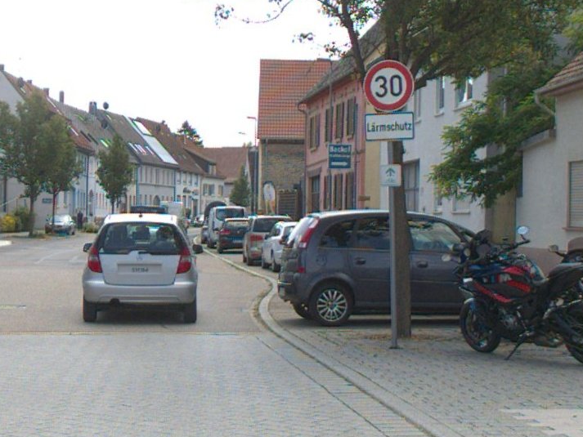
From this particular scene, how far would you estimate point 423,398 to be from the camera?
11441 millimetres

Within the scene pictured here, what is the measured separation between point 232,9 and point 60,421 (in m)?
8.56

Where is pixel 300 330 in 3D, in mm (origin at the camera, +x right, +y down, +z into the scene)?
(111, 1466, 18328)

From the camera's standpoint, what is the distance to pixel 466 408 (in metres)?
10.9

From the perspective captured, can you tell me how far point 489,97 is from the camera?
3336cm

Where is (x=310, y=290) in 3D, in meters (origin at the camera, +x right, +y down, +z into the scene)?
(0.26, 0.98, 19.22)

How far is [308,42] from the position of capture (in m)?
17.8

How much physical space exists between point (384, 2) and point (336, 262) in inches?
170

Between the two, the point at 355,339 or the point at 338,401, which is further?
the point at 355,339

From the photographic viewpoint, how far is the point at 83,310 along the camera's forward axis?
22156 mm

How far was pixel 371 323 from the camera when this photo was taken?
1978cm

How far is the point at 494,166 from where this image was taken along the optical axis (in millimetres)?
36688

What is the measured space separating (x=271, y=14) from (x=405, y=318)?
5.35m

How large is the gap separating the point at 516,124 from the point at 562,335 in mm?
19627

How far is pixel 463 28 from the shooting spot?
17050 mm

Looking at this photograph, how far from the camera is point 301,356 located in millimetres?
15246

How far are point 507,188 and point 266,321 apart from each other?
1519 centimetres

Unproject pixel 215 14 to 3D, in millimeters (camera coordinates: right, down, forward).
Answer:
(-997, -2565, 17348)

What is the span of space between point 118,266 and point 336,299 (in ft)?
10.5
